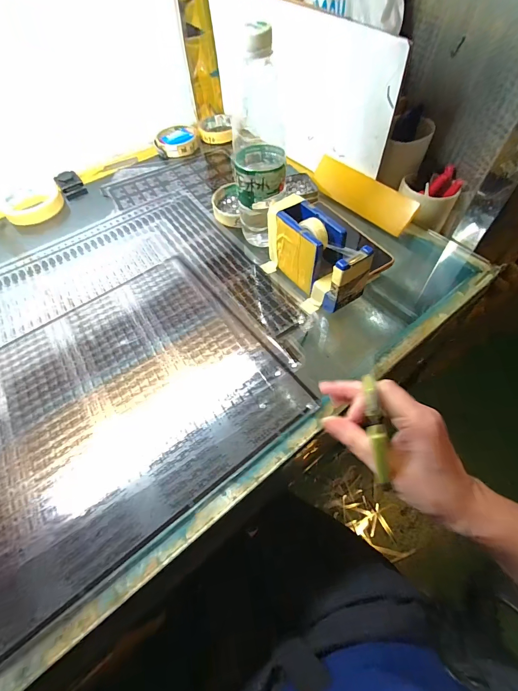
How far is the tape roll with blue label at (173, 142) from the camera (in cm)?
63.1
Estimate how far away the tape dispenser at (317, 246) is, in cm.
37.5
